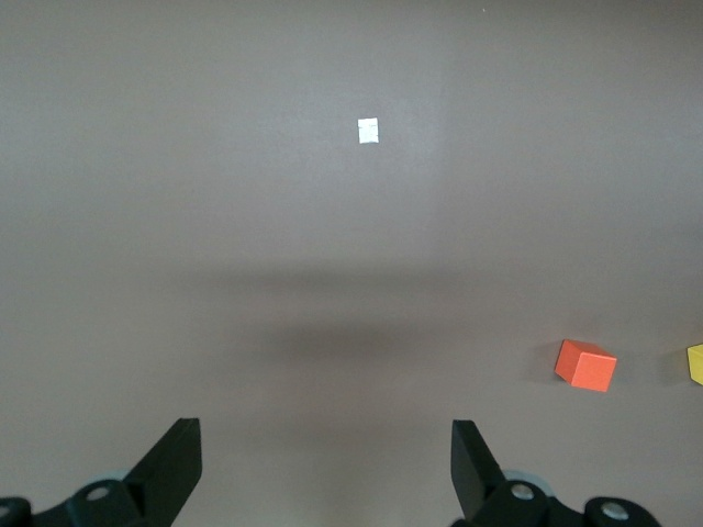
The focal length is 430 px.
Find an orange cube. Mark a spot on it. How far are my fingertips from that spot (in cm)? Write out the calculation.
Where the fingertips would meet: at (328, 429), depth ≈ 16.4 cm
Orange cube: at (587, 366), depth ≈ 54.7 cm
Forward = object depth − fingertip depth = 54.7 − 16.4 = 38.3 cm
Right of the fingertips ≈ 31.1 cm
Down from the fingertips ≈ 6.5 cm
Distance = √(forward² + right² + down²) = √(38.3² + 31.1² + 6.5²) = 49.8 cm
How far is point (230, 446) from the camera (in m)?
0.613
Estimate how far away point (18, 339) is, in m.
0.577
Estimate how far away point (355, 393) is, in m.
0.602
